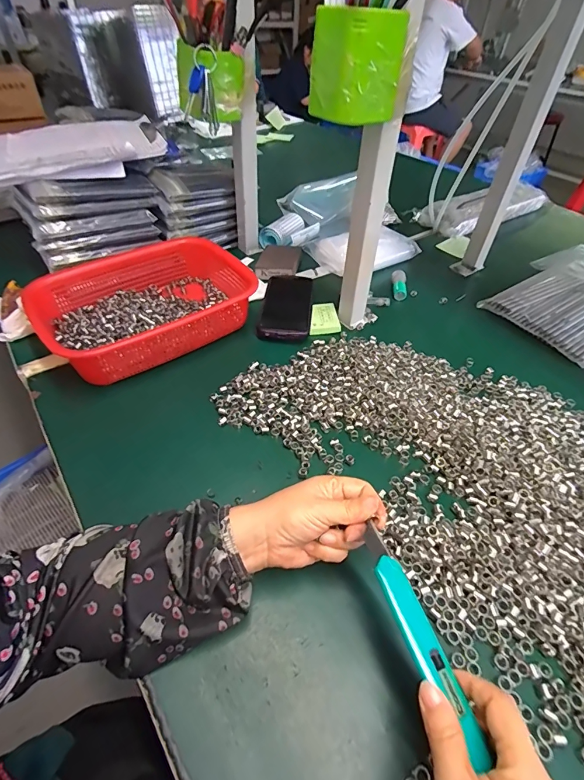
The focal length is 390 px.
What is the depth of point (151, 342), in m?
0.532
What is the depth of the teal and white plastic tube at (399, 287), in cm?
69.0
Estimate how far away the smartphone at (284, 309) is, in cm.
63.1
